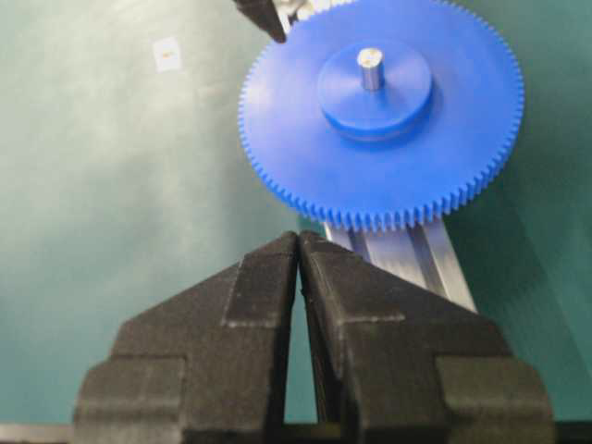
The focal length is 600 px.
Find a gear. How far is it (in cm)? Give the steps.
Location: (388, 166)
Endpoints: (239, 115), (522, 115)
Size in the image = 522 - 239 = 283 px
Real size ≈ 13.7 cm
Distance from the camera = focal length × real size / size in the image = 600 × 13.7 / 283 = 29.0 cm
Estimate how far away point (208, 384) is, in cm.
7.8
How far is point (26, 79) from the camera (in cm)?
45.2
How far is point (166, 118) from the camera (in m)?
0.404
